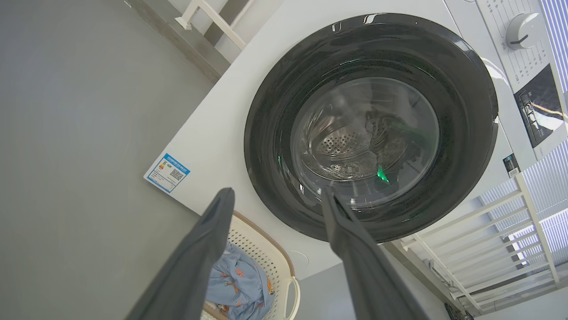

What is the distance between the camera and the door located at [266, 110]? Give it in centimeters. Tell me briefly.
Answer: Estimated at 39.0 cm.
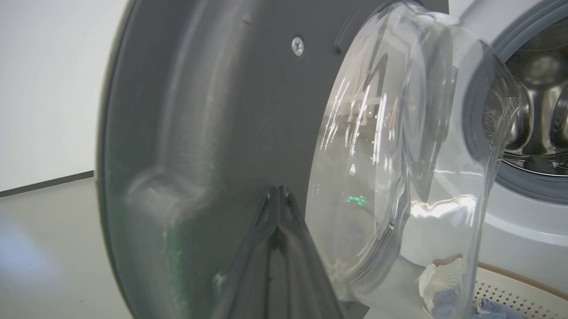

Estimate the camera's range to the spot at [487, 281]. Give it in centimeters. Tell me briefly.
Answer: 43.2 cm from the camera.
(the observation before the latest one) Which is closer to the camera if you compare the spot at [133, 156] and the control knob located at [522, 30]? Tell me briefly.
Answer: Going with the control knob located at [522, 30].
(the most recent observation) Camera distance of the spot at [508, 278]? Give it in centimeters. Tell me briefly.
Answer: The camera is 41.2 cm from the spot at [508, 278].
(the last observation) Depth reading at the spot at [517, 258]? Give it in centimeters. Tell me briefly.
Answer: Approximately 40.5 cm.
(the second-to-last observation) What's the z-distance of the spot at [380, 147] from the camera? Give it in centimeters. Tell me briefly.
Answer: It's 48.5 cm away.
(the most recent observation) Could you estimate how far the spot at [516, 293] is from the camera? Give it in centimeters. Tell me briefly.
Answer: About 40.3 cm.
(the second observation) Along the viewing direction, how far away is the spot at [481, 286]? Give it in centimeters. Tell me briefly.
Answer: Depth: 43.9 cm.
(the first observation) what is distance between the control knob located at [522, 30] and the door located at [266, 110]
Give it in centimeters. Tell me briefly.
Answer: Around 43.6 cm.
